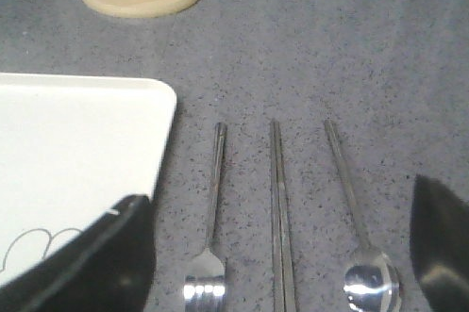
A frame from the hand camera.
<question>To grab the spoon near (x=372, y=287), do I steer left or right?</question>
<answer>Right</answer>
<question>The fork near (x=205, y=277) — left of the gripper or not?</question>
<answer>Yes</answer>
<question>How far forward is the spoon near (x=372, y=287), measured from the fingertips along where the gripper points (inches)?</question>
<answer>5.6 in</answer>
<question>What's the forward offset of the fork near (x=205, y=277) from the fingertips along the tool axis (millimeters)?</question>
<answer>135 mm</answer>
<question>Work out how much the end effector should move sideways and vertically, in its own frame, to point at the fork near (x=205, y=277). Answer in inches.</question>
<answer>Left: 1.9 in and down: 5.4 in</answer>
